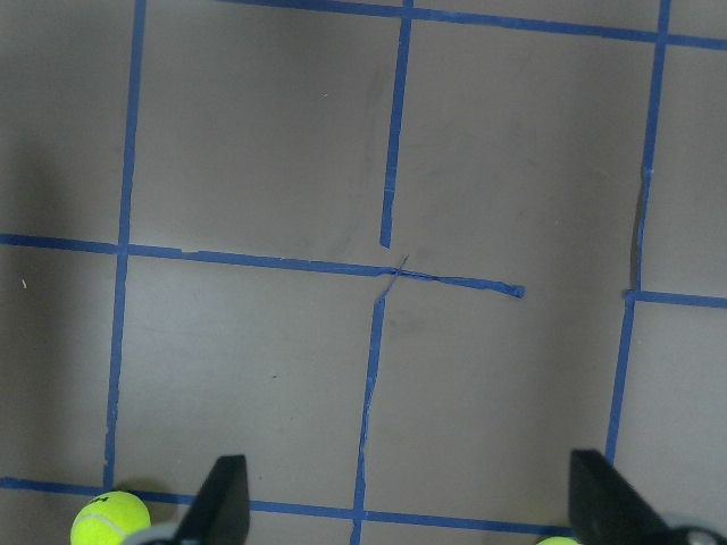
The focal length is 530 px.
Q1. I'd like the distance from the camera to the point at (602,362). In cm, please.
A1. It's 50.6 cm away.

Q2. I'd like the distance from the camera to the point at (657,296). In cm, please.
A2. It's 50.1 cm away.

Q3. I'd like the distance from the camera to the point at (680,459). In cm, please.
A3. It's 51.3 cm away.

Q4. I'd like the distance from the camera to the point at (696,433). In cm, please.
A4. It's 51.2 cm away.

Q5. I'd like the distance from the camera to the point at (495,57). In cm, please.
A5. It's 48.4 cm away.

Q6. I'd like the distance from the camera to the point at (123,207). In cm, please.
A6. It's 49.1 cm away.

